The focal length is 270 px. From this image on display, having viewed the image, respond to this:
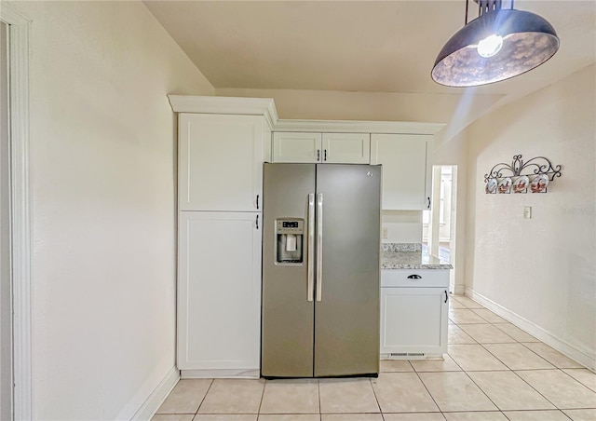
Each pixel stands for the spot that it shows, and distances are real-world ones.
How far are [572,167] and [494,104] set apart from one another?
40.7 inches

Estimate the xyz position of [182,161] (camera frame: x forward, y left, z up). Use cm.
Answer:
(203, 86, 36)

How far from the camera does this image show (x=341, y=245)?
2086 mm

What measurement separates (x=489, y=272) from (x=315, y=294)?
8.86ft

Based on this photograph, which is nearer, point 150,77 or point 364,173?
point 150,77

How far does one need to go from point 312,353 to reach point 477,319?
230cm

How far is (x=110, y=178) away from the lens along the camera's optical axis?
138 centimetres

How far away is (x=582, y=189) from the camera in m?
2.35

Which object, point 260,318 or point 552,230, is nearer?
point 260,318

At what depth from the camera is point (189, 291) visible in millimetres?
2072

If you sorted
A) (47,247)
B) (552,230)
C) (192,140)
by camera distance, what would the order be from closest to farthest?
(47,247) < (192,140) < (552,230)

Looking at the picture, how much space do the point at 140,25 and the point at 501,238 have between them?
13.1 ft

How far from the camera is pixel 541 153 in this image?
2.74m

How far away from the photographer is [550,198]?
8.64 feet

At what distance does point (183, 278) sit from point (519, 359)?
9.78ft

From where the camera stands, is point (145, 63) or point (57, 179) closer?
point (57, 179)

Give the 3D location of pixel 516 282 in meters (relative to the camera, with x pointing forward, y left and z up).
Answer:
(3.05, -2.45, -0.81)

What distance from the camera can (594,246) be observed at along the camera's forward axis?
7.38 ft

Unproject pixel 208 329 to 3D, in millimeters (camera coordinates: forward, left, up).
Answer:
(2090, 690, -911)

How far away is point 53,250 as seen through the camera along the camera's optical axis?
109cm

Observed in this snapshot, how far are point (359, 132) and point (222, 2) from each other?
5.20 ft

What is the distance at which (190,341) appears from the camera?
2.09 m

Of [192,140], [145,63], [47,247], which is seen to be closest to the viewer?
[47,247]
